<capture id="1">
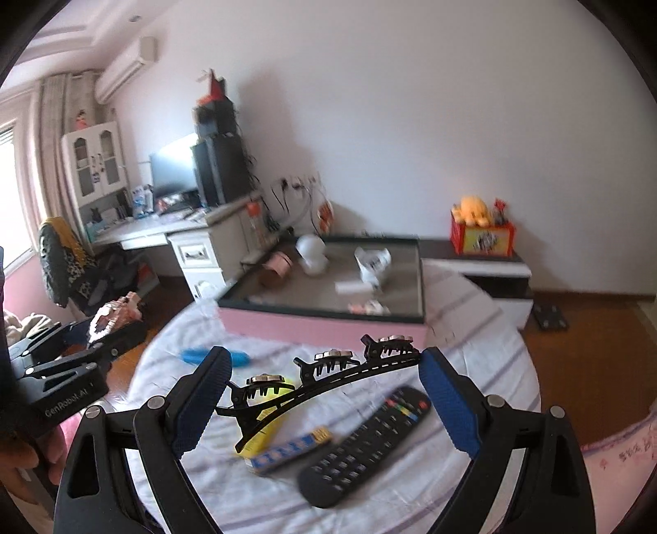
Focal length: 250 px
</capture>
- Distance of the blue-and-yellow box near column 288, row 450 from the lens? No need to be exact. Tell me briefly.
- It's roughly 18 centimetres from the lens.
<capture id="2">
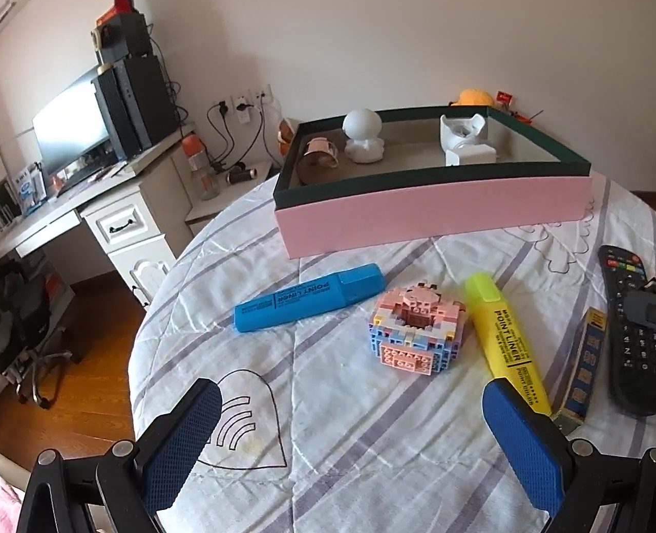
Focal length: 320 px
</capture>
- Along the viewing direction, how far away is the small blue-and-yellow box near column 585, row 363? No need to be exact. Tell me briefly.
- Looks like 11 centimetres.
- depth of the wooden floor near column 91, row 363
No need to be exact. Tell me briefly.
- It's about 122 centimetres away.
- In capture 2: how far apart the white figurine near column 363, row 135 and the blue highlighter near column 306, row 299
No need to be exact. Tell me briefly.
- Straight line: 25 centimetres.
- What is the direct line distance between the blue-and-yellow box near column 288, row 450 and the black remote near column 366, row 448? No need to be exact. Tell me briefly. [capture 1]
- Straight line: 7 centimetres.
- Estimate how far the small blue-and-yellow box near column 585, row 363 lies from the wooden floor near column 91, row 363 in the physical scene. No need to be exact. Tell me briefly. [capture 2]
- It comes to 179 centimetres.
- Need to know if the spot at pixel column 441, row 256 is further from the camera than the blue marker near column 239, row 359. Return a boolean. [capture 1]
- True
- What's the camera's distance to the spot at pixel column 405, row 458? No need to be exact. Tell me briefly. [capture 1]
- The depth is 17 centimetres.
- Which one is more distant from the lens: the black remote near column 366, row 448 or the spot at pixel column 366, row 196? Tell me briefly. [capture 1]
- Farther: the spot at pixel column 366, row 196
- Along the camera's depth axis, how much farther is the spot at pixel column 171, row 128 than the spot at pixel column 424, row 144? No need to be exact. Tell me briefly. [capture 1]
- About 28 centimetres further away.
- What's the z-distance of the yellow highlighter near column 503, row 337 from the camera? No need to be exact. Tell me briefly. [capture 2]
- Looks like 15 centimetres.
